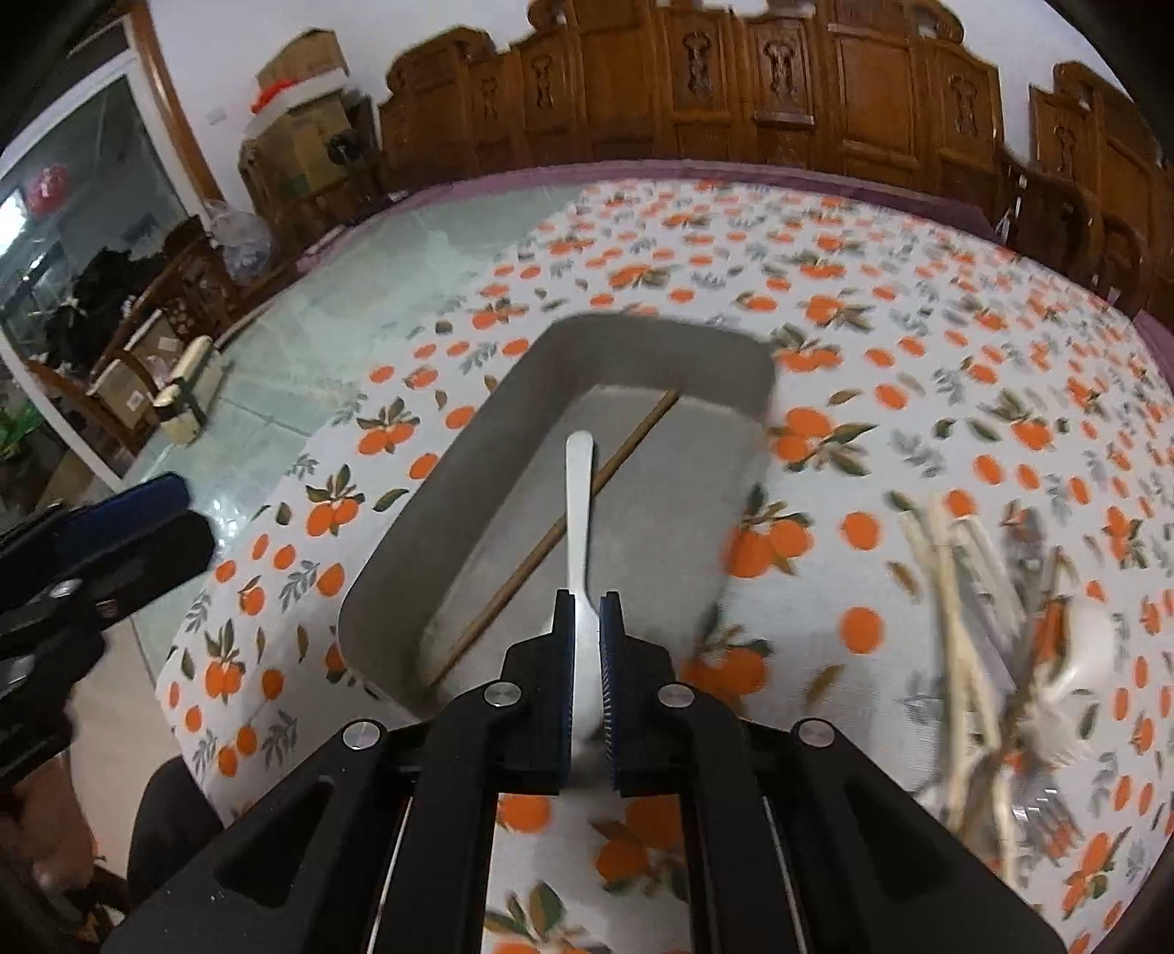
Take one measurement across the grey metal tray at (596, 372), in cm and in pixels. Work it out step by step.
Real size ≈ 13.2 cm
Edges: (458, 437), (707, 611)
Size in the image = √((707 - 458)² + (611 - 437)²) = 304 px
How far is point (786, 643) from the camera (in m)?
0.164
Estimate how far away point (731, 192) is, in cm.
45.8
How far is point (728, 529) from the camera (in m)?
0.199
